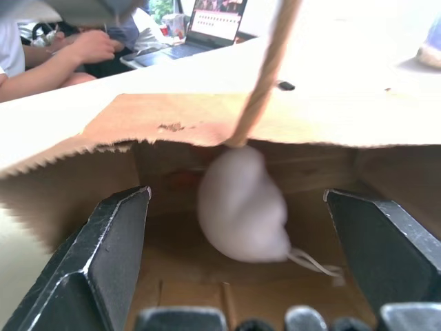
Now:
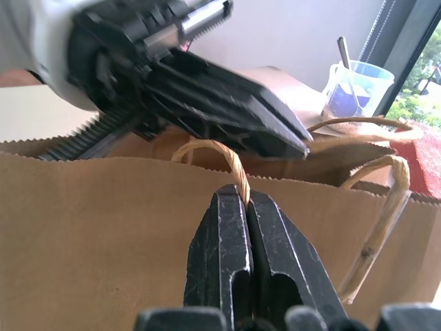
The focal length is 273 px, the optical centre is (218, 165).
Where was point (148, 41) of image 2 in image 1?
out of view
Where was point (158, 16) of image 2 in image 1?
out of view
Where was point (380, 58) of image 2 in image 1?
out of view
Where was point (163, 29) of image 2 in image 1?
out of view
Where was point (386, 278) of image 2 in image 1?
out of view
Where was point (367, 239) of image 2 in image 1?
out of view
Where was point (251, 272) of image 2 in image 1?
on the gripper
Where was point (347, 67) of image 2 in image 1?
out of view
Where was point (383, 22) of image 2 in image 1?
out of view
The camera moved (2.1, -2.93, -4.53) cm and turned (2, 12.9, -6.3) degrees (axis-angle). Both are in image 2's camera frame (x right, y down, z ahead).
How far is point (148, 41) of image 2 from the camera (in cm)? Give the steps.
In image 1: out of view, so can't triangulate
Depth ≈ 10.3 cm
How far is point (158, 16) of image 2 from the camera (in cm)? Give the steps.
In image 1: out of view, so can't triangulate
Depth ≈ 10.5 cm
